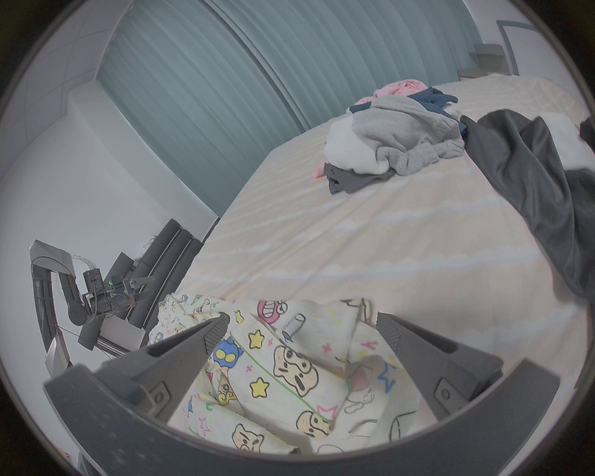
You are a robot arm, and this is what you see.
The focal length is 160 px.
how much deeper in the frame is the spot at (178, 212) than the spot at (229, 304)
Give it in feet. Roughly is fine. approx. 5 ft
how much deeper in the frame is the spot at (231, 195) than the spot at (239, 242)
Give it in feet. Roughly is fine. approx. 5 ft
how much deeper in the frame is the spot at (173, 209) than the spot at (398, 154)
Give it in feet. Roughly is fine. approx. 5 ft
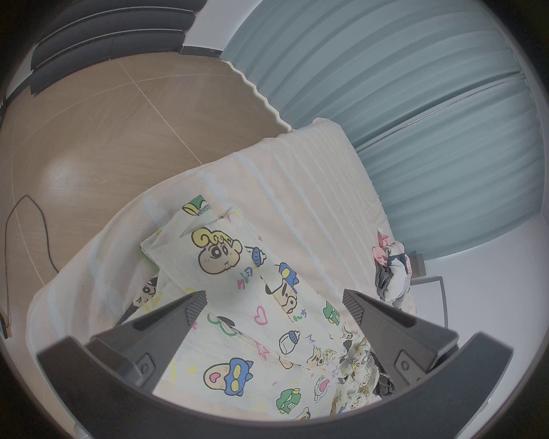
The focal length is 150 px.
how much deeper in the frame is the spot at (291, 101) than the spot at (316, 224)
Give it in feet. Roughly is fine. approx. 3 ft
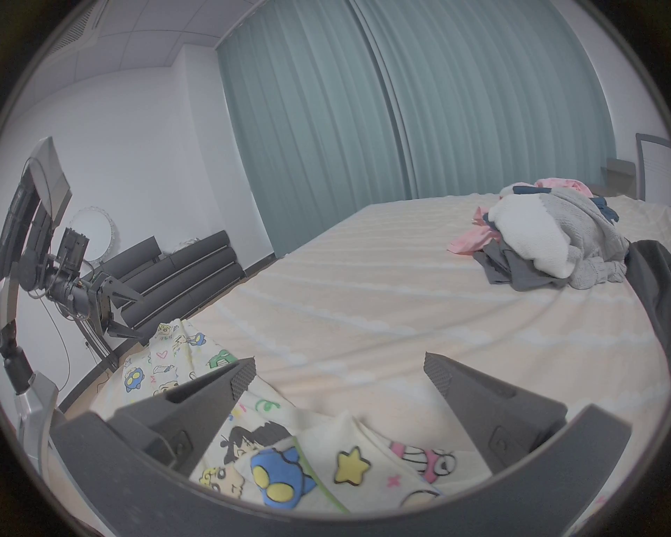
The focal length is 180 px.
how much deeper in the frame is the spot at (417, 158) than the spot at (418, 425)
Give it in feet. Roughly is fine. approx. 3 ft
